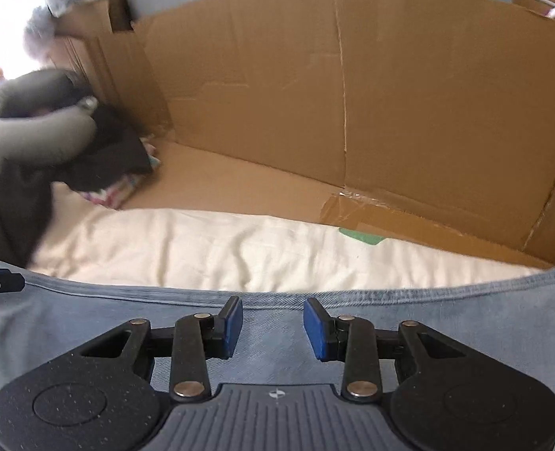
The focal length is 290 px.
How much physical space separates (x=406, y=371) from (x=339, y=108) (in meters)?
0.247

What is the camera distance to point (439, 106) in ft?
0.660

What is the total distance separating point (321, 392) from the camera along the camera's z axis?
55mm

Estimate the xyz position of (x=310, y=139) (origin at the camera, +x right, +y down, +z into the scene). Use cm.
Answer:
(3.5, -9.4, 30.8)

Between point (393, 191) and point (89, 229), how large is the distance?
0.343m

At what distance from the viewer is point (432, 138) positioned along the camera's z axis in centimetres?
22.4

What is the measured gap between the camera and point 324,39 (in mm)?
220

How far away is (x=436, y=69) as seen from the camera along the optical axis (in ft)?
0.596

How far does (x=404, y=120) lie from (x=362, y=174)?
8.1 centimetres

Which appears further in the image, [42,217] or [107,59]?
[107,59]

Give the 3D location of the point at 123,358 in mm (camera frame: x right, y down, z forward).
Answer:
(-40, 34, 62)

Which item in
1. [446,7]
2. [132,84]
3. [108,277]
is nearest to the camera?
[446,7]

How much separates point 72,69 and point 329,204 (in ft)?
1.800

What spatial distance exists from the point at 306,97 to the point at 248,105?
81 millimetres

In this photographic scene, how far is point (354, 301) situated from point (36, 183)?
0.387 m

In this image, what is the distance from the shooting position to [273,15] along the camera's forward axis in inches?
8.91

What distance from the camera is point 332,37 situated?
0.704ft

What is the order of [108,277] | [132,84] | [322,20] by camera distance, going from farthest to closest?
[132,84], [108,277], [322,20]

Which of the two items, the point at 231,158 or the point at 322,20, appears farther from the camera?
the point at 231,158

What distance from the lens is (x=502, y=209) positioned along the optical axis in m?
0.216

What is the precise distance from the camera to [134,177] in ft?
1.265

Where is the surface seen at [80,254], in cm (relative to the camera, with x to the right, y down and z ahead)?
(-22.5, 3.2, 28.0)

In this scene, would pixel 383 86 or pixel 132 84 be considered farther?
pixel 132 84
